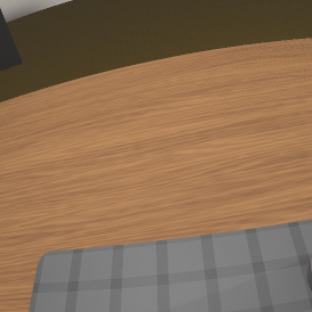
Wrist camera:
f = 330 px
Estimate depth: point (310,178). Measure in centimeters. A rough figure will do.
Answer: 30 centimeters.
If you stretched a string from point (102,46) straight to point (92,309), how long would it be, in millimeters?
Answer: 2359 millimeters.
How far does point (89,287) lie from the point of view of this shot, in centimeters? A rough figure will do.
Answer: 25 centimeters.
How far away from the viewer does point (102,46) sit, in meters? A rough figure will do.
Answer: 2.37 meters.
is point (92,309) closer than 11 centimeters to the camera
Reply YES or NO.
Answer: NO.
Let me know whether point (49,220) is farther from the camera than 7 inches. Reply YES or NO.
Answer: YES.
